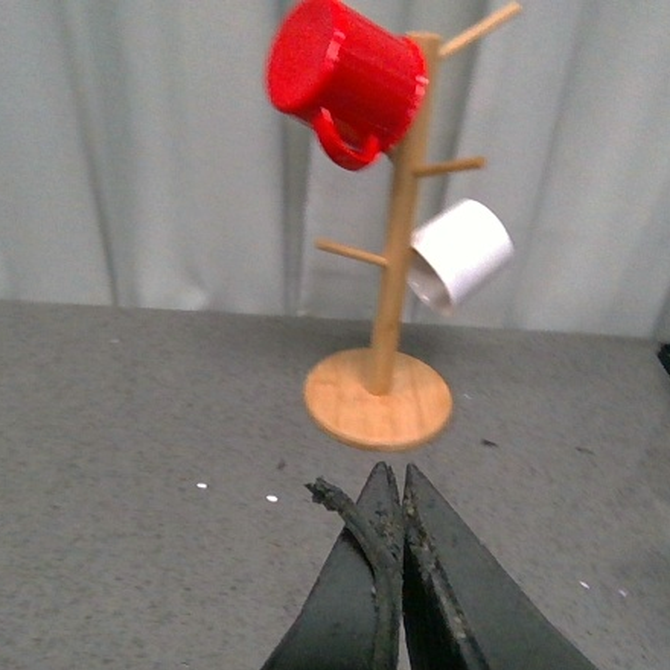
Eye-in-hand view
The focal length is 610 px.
**To get to the red mug at (x=350, y=76) in this view, which way must the white mug at (x=462, y=244) slide, left or right?**
left

**Assess: is the white mug at (x=462, y=244) narrow enough for a finger spread of 9 centimetres?**
yes

**If the robot picked up the red mug at (x=350, y=76) and set it down at the wooden mug tree, would the object move farther from the camera or closer to the camera?**
farther

**Relative to the white mug at (x=462, y=244), where is the wooden mug tree at (x=373, y=396) along the camera's left/right, up/down and forward/back axes? A rough figure will do.**
left by 6 centimetres; down by 12 centimetres; forward by 7 centimetres

**In the image, to move the red mug at (x=350, y=76) to the wooden mug tree, is the direction down or up?**
down

